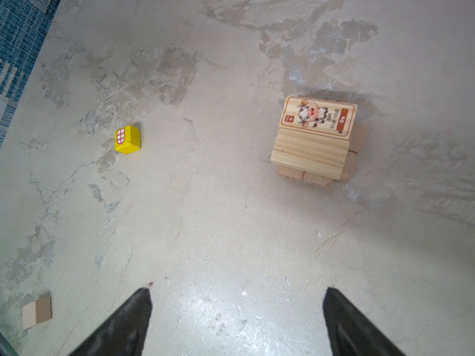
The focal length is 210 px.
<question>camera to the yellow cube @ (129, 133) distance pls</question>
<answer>29.3 centimeters.</answer>
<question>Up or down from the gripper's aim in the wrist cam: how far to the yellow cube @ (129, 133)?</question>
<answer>1.1 centimeters up.</answer>
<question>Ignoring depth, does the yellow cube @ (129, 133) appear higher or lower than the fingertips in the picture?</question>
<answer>Higher.</answer>
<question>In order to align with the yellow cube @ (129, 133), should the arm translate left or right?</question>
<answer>Left.</answer>
